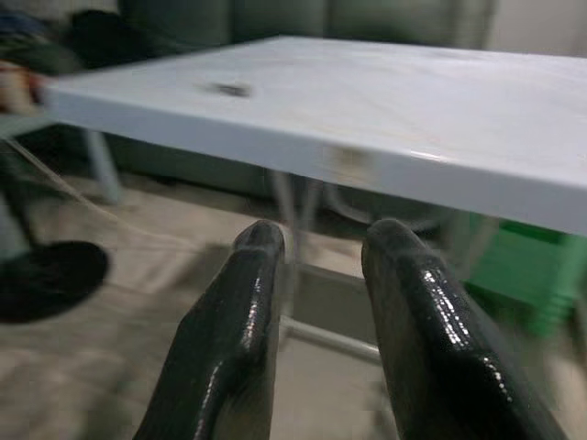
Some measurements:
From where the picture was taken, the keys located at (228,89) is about 454 mm away.
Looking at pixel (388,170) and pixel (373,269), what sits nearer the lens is pixel (373,269).
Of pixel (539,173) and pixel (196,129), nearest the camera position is pixel (539,173).
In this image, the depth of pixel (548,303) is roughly 1007 mm.
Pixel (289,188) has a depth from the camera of 770 mm.
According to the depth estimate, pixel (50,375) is 913 mm from the camera.
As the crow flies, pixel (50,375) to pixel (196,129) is 899 mm.
